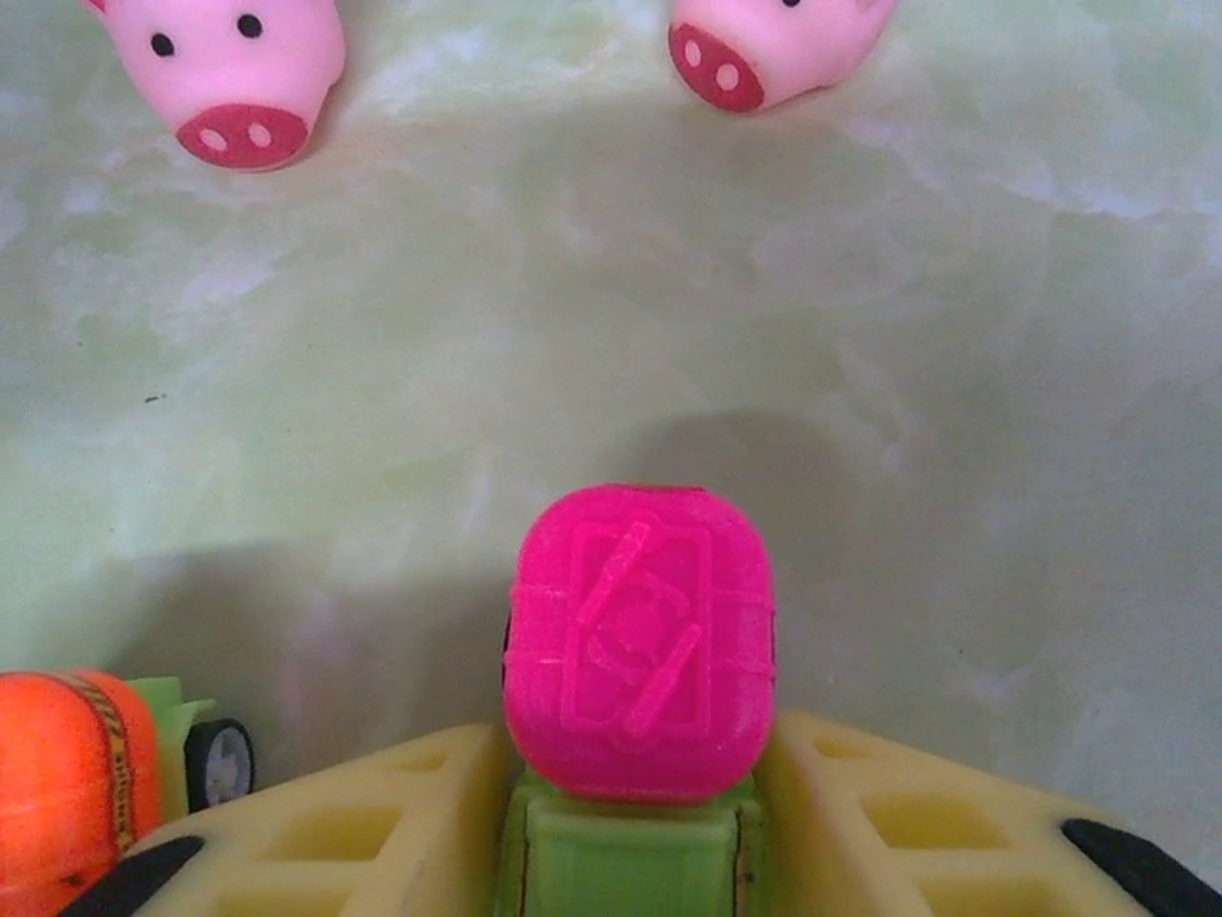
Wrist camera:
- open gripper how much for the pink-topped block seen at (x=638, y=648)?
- About 25 mm across.
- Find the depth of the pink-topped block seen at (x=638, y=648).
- Somewhere near 66 mm.
